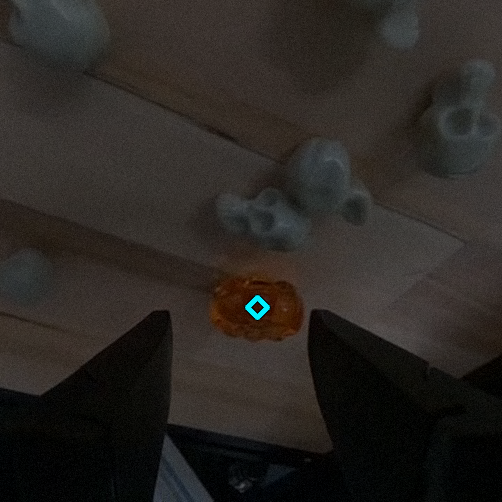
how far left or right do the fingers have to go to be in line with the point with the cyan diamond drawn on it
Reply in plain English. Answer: About 0.002 m to the right.
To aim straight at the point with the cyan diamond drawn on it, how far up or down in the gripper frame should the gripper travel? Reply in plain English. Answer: 0.005 m up.
